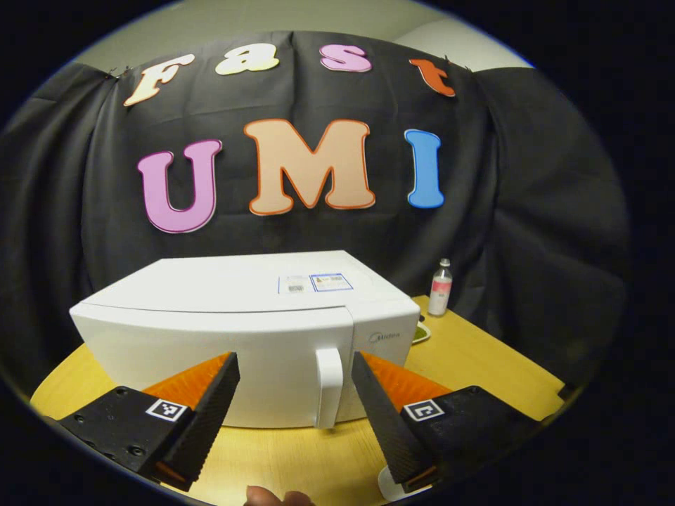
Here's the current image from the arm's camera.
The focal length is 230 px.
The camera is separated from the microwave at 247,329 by 16.0 cm.
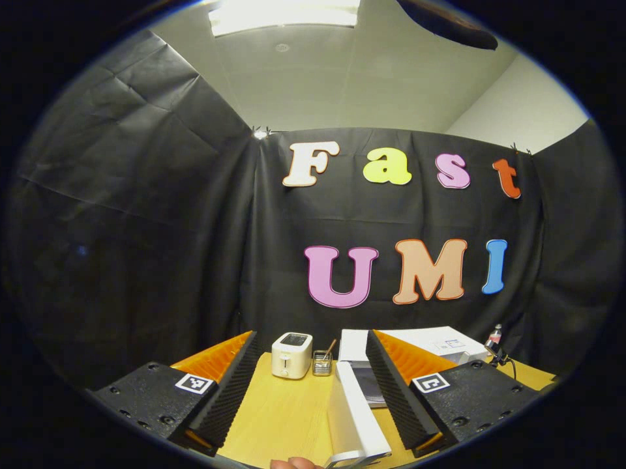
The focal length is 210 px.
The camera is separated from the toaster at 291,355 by 57.9 cm.
